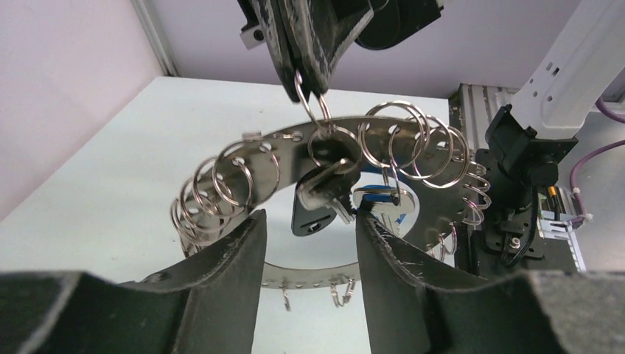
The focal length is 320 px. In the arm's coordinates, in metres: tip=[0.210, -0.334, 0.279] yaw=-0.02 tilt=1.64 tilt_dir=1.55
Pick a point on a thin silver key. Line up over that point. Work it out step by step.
Thin silver key: at (324, 189)
Going straight down, the gripper lands at: (311, 217)
Error right in the image ≈ 0.008 m
Error up in the image ≈ -0.014 m, after correcting for the viewing angle (in raw pixels, the point is above the landing spot)
Image right, in the arm's axes = (cos(yaw), sin(yaw)) = (cos(-0.02), sin(-0.02)) = (1.000, -0.020)
Image up, in the arm's axes = (-sin(yaw), cos(yaw)) = (0.020, 1.000)
Move = error right × image right + error up × image up = 0.008 × (1.000, -0.020) + (-0.014) × (0.020, 1.000) = (0.008, -0.014) m
New position = tip + move = (0.210, -0.334) + (0.008, -0.014) = (0.218, -0.348) m
Distance to move = √(0.008² + (-0.014)²) = 0.016 m
Lined up before the move (within 0.02 m)? 0.016 < 0.02, so yes
